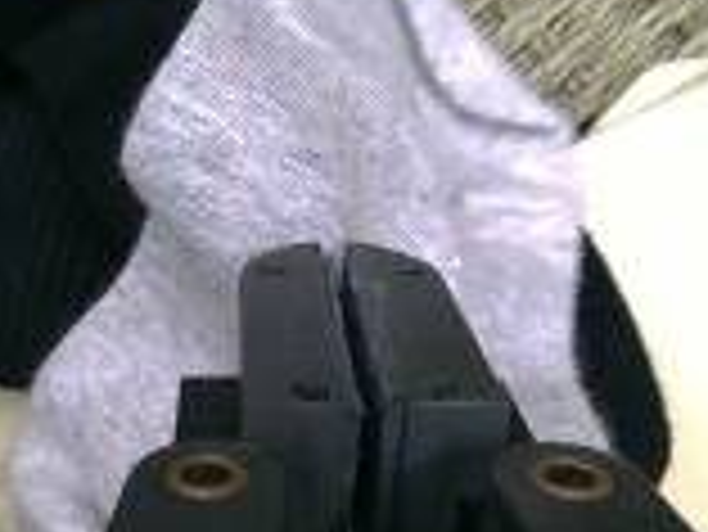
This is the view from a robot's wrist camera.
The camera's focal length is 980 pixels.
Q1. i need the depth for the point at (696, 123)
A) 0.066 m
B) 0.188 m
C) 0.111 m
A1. B

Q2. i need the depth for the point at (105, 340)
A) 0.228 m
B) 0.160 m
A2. B

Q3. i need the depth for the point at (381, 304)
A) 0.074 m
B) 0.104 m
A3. B

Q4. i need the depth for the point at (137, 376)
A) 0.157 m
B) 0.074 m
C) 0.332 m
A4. A

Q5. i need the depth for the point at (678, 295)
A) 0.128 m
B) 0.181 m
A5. B

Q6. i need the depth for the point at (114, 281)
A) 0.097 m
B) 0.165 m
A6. B

